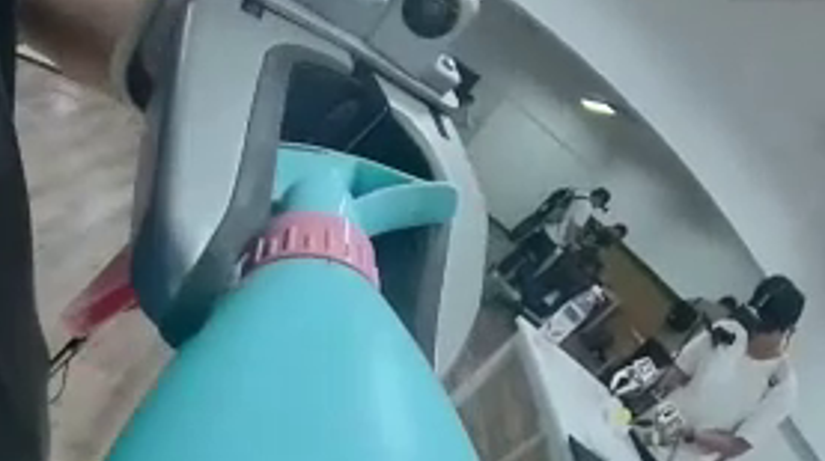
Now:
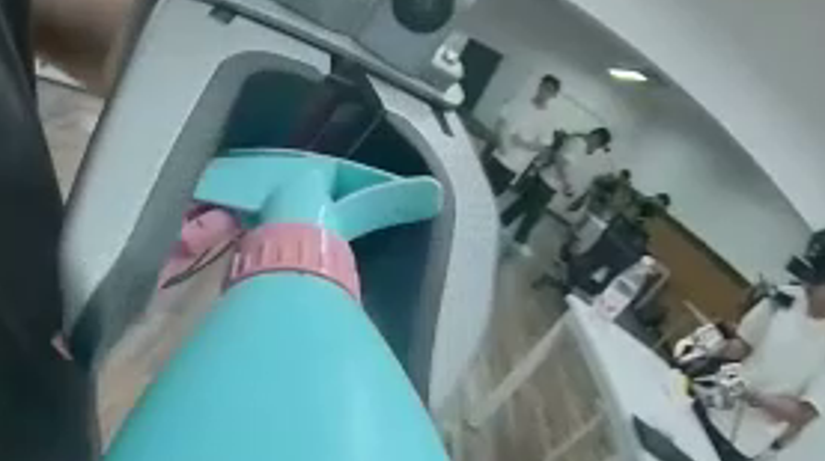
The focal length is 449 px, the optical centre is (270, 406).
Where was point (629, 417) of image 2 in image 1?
[566, 438]
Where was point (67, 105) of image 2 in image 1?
[39, 83]
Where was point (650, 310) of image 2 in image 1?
[596, 336]
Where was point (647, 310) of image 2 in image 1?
[593, 336]
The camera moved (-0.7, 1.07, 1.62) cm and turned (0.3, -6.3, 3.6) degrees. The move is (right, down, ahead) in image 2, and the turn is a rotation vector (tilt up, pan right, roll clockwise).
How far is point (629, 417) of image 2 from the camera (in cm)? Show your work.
In image 1: (566, 438)
Lens distortion: too large to triangulate
Depth: about 112.2 cm
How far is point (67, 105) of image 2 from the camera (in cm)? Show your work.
In image 1: (39, 83)
Lens distortion: too large to triangulate
Depth: about 325.0 cm
